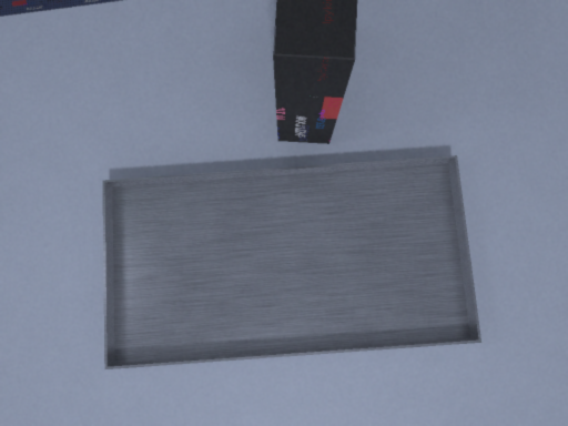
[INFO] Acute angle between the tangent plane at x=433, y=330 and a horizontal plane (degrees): 0
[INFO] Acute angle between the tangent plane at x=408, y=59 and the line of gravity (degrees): 90
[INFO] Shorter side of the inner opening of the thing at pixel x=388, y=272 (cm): 15.8
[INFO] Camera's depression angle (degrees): 81
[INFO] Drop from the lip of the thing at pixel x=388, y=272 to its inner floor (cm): 1.8
